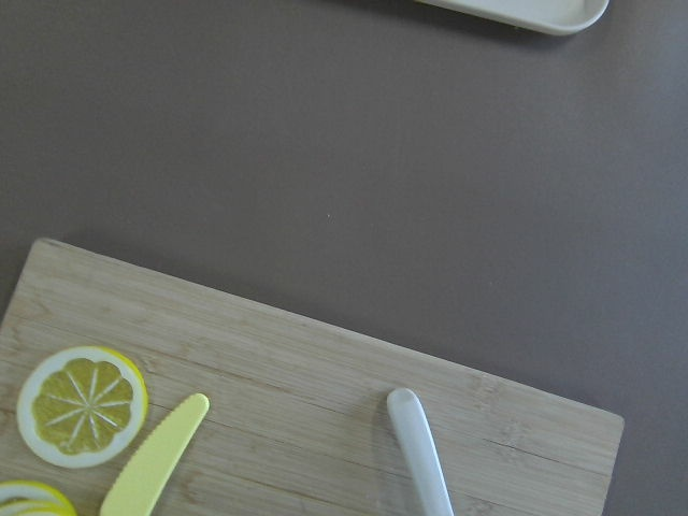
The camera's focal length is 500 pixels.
Operator: What depth does the camera see the point at (x=325, y=158) at? Round it. Reply in plain English.
Robot: I'd estimate 11 inches.
Operator: What distance separates the point at (x=130, y=105) from the point at (x=385, y=329)? Round it. Reply in plain English.
Robot: 7 inches
Operator: In the actual world, the point at (x=325, y=158) is how far from the point at (x=600, y=331)? Round it. Reply in plain English.
Robot: I get 8 inches.
Operator: How far away from the viewer does the point at (x=646, y=174) sit? Round it. Reply in plain English.
Robot: The point at (x=646, y=174) sits about 12 inches away.
Operator: I'm wondering how far the point at (x=568, y=373) is from the point at (x=278, y=387). Round it. Reply in plain English.
Robot: It's about 7 inches.
Operator: Looking at this photo, what's the depth of the point at (x=385, y=329)? Round it. Reply in plain English.
Robot: 11 inches or so.
Operator: Give the depth of the point at (x=130, y=105) relative to the camera. Round it. Reply in plain English.
Robot: About 11 inches from the camera.
